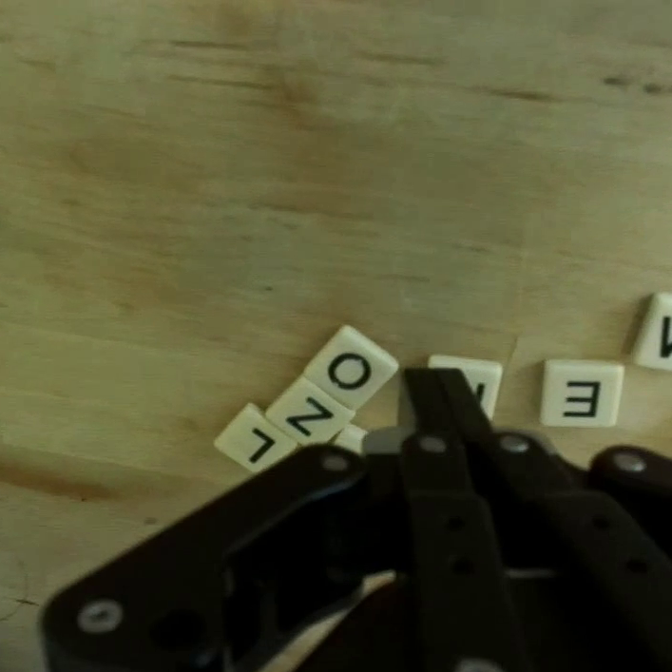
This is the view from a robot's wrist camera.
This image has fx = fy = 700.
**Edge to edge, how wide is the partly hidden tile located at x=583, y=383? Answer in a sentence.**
I'd put it at 1.9 centimetres.

